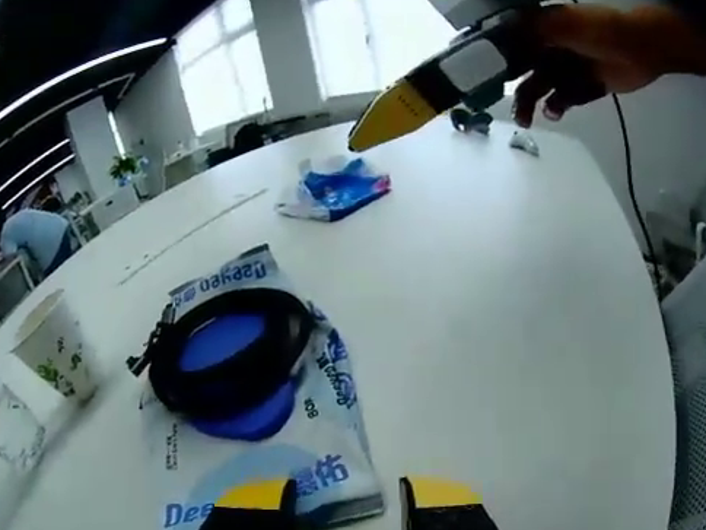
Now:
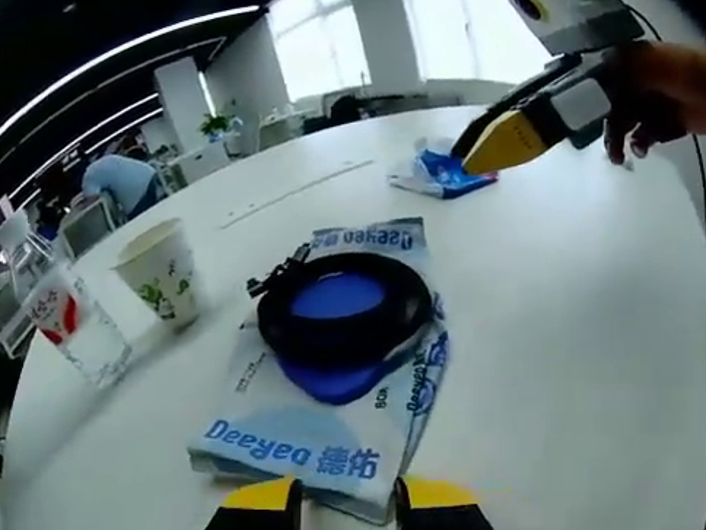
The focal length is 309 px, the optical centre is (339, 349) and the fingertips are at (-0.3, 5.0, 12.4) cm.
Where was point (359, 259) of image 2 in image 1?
[224, 300]
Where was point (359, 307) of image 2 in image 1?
[244, 341]
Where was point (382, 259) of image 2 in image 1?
[246, 291]
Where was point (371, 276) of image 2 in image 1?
[243, 311]
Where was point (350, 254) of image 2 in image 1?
[213, 299]
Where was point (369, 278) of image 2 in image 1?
[242, 313]
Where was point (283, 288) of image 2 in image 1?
[164, 353]
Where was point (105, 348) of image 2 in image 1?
[20, 432]
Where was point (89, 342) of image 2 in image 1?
[4, 428]
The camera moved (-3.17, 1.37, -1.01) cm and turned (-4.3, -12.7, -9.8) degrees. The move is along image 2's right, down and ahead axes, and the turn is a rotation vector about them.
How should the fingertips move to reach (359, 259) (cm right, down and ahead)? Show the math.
Match in image 1: (224, 300)
Lens distortion: too large to triangulate
Depth ≈ 21.8 cm
Right of the camera ≈ 1.5 cm
Down from the camera ≈ -6.6 cm
Offset = (right, down, depth) − fingertips = (1.5, -6.6, 21.8) − (-0.3, 5.0, 12.4) = (1.8, -11.6, 9.4) cm
If I closed now, would that point be between the fingertips? no
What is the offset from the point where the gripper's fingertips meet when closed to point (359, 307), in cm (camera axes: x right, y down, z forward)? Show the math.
Match in image 1: (244, 341)
Lens distortion: too large to triangulate
Depth ≈ 19.0 cm
Right of the camera = (x − centre x) × depth ÷ focal length = (359 − 339) × 19.0 ÷ 309 = 1.2 cm
Down from the camera = (y − centre y) × depth ÷ focal length = (307 − 349) × 19.0 ÷ 309 = -2.6 cm
Offset = (right, down, depth) − fingertips = (1.2, -2.6, 19.0) − (-0.3, 5.0, 12.4) = (1.5, -7.6, 6.6) cm
If I closed now, would that point be between the fingertips? no
